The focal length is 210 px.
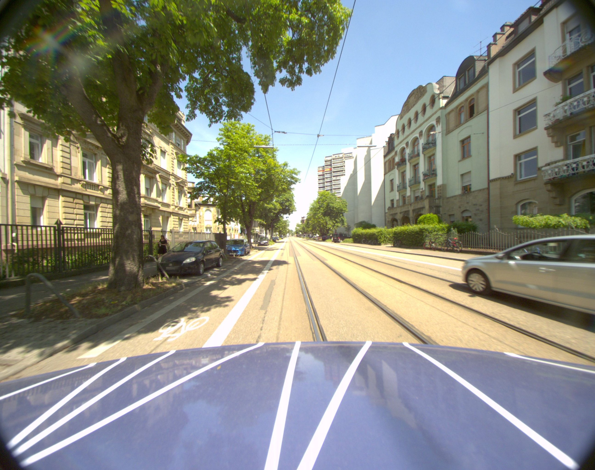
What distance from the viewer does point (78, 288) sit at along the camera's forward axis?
6882mm

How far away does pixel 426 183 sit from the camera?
2596cm

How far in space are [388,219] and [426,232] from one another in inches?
612

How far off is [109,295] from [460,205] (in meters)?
27.1

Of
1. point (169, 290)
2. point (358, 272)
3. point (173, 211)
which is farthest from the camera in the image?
point (173, 211)

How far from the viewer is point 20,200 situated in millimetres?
11307

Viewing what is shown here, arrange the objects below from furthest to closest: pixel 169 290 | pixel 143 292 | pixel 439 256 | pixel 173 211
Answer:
pixel 173 211 > pixel 439 256 > pixel 169 290 > pixel 143 292

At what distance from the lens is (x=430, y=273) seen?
8.42 metres

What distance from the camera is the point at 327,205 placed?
5406 centimetres

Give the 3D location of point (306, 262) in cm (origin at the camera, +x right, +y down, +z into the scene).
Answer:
(44, 151, 1249)

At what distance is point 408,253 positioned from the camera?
53.3ft

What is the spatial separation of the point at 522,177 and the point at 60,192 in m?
32.6

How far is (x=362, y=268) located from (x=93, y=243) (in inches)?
743

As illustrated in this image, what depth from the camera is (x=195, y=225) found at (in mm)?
40729

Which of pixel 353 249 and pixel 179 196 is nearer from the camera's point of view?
pixel 353 249

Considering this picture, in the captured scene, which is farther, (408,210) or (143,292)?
(408,210)

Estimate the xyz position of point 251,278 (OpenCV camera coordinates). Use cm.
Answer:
(-192, 167, 853)

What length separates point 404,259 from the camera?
1313 centimetres

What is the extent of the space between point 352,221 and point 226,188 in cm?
5645

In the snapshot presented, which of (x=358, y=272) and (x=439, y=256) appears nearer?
(x=358, y=272)

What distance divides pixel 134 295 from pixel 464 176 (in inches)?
1074

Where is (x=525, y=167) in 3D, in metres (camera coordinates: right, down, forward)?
(19.38, -5.97, 17.89)

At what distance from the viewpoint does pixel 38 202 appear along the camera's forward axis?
1229cm
